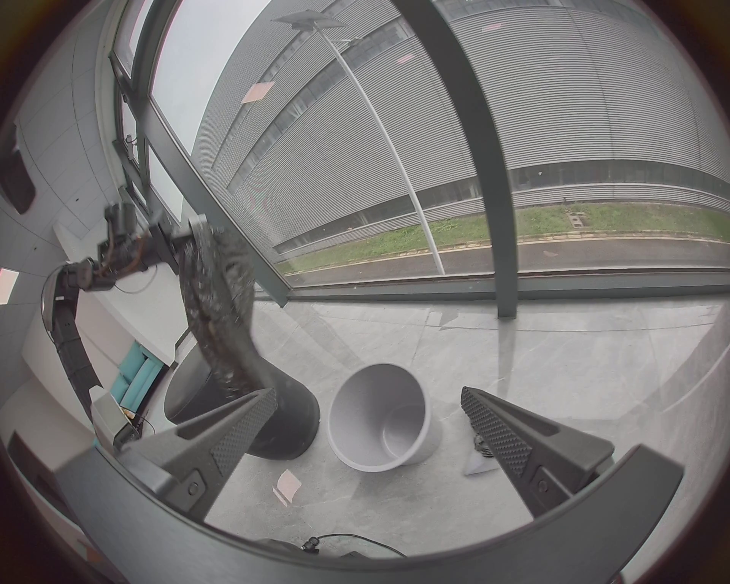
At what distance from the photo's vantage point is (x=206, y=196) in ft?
3.26

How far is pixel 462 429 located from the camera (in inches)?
16.67

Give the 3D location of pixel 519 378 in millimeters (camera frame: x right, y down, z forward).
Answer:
(431, 236, 432)

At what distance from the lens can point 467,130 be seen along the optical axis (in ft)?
0.92

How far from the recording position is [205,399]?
35.1 centimetres

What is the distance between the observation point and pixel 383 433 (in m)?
0.52

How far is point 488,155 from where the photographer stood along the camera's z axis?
0.969ft

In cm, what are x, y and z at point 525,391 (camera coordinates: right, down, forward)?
(42.9, 26.3, 40.0)

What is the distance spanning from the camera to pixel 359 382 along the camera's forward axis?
17.86 inches

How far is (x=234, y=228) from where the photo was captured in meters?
1.16

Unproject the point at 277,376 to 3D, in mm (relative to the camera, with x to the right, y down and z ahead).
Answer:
(-279, 266, 570)

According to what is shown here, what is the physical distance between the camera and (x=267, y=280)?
138.5 centimetres
